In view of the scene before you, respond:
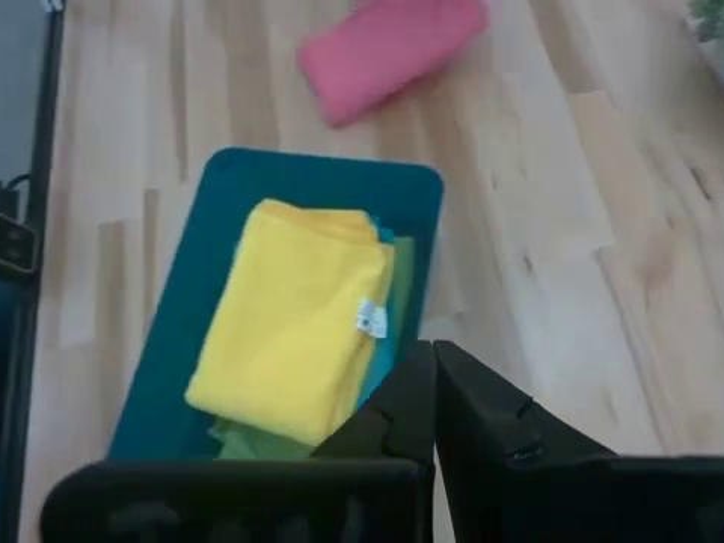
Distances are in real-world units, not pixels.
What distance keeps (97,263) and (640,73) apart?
0.517 m

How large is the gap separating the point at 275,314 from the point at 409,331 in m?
0.093

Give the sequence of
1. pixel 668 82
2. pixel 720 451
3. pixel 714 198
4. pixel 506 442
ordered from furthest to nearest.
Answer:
pixel 668 82 > pixel 714 198 > pixel 720 451 > pixel 506 442

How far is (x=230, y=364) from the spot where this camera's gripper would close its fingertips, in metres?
0.237

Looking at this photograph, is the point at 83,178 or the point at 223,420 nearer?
the point at 223,420

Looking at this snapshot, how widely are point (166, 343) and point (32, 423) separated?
0.158 meters

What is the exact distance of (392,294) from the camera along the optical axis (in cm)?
34.9

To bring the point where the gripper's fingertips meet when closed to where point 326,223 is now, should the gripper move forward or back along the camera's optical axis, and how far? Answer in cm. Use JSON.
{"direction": "forward", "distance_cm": 23.4}

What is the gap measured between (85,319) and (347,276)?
25.1 centimetres

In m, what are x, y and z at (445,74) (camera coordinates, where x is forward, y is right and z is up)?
(0.461, 0.080, 0.186)

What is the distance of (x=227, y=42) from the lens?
518 millimetres

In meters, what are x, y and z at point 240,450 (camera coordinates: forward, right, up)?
(0.338, -0.083, -0.123)

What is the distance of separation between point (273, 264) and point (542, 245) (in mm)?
212

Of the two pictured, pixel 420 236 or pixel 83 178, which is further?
pixel 83 178

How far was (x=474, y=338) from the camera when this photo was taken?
37.1 centimetres

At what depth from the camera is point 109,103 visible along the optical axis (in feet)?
1.682

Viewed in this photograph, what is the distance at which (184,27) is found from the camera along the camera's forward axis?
535mm

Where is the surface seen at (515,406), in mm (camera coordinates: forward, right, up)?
(72, 23, -20)

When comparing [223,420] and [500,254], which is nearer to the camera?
[223,420]

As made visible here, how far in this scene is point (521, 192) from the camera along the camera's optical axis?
407mm

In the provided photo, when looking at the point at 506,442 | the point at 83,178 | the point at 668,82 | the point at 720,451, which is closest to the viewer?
the point at 506,442

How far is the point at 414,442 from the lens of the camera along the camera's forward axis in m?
0.062

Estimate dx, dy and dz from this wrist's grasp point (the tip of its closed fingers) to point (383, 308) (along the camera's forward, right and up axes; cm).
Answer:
(22.5, 0.0, -0.6)

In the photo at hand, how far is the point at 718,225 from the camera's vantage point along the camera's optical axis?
37.1 cm

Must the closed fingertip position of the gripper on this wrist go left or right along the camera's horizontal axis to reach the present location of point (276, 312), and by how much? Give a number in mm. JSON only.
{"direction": "left", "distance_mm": 71}

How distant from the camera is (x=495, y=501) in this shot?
0.062 metres

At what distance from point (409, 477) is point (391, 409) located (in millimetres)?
37
